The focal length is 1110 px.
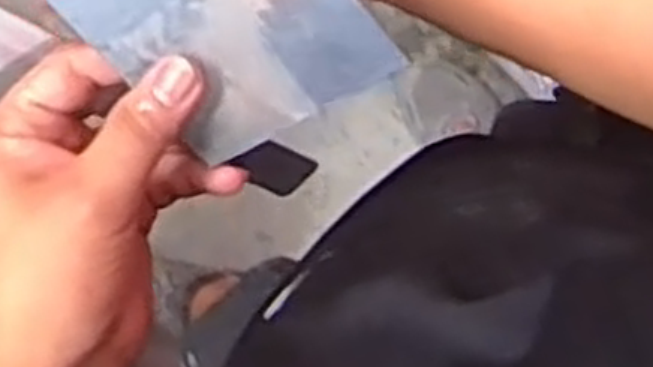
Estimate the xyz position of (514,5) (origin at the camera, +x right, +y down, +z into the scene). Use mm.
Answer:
(79, -75, 459)

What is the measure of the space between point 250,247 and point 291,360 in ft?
3.16

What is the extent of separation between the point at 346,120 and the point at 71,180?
97.2cm

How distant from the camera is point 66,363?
1.293ft

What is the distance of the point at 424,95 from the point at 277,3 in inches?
36.24

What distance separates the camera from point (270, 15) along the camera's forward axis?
1.278 feet

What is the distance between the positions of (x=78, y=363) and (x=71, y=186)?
61 millimetres

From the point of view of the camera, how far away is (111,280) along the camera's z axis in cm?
39.5

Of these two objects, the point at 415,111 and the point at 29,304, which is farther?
the point at 415,111

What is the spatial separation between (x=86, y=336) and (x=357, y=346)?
0.301 feet

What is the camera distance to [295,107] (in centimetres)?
40.7

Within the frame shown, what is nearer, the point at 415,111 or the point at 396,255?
the point at 396,255

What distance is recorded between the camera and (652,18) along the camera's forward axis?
0.42 metres

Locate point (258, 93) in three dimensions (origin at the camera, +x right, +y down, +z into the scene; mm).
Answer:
(-24, -33, 405)

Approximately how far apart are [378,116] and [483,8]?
34.18 inches

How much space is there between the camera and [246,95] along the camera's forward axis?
1.333ft

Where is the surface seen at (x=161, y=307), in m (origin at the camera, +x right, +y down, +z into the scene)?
(-0.189, 0.143, 1.343)

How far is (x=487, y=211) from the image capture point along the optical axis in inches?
16.24

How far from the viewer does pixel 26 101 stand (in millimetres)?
407

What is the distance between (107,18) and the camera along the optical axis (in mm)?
398
